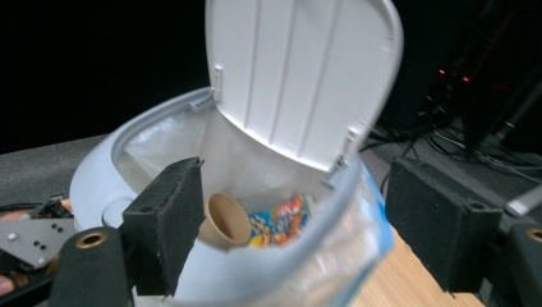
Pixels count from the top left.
The spot at pixel (214, 261) and the paper cup @ (223, 221) are 188 mm apart.
The spot at pixel (276, 262) sits 157 mm from the camera.
Comparing how far the spot at pixel (214, 261) and the paper cup @ (223, 221) are from the camera, the farther is the paper cup @ (223, 221).
